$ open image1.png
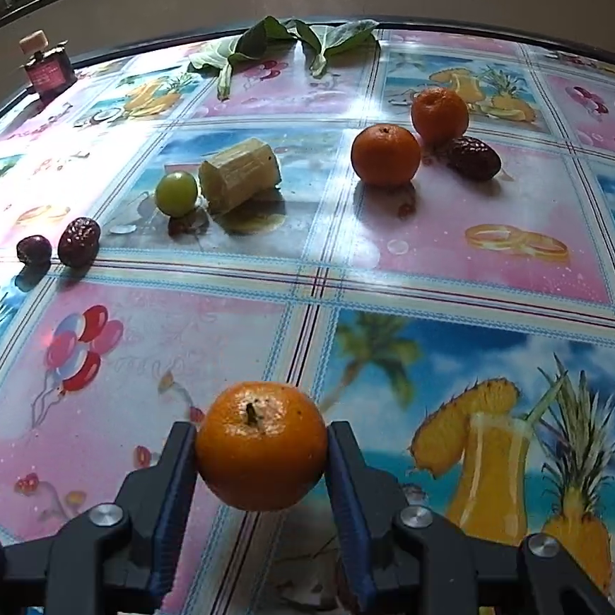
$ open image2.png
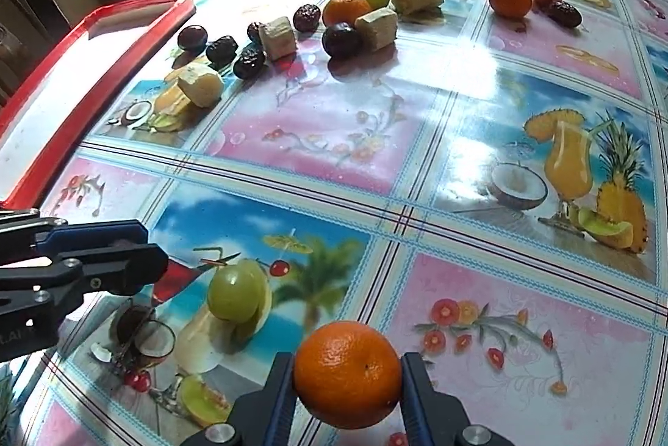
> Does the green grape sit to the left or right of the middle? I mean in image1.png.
Left
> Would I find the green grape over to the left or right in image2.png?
Left
